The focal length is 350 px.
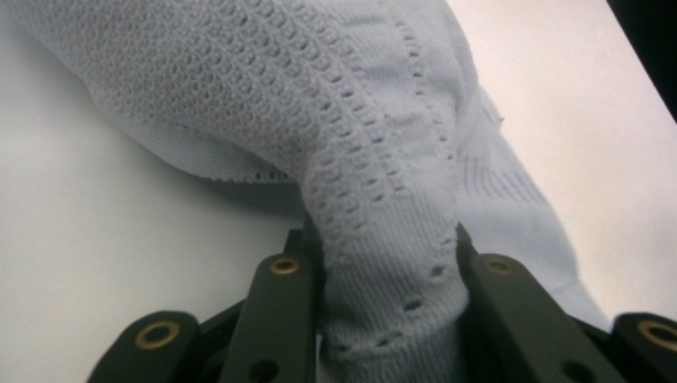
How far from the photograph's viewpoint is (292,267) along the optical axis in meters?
0.076

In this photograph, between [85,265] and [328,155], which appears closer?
[328,155]

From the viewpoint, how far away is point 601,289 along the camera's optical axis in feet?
0.717

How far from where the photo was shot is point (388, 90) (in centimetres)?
7.9

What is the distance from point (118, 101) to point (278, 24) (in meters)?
0.049

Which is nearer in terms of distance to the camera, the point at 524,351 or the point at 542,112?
the point at 524,351

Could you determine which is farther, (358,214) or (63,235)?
(63,235)

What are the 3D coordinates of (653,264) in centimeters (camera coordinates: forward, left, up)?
(26.0, -23.8, -5.5)

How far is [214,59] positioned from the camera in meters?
0.079

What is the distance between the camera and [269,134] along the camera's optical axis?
3.17 inches

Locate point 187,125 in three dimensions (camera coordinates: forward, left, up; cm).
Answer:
(9.1, 4.0, 1.7)

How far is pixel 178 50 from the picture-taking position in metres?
0.081

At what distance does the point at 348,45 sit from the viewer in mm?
78

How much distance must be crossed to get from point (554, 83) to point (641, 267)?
0.153 meters

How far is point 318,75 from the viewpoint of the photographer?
3.02 inches

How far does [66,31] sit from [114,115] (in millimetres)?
22

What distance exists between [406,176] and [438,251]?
17 mm
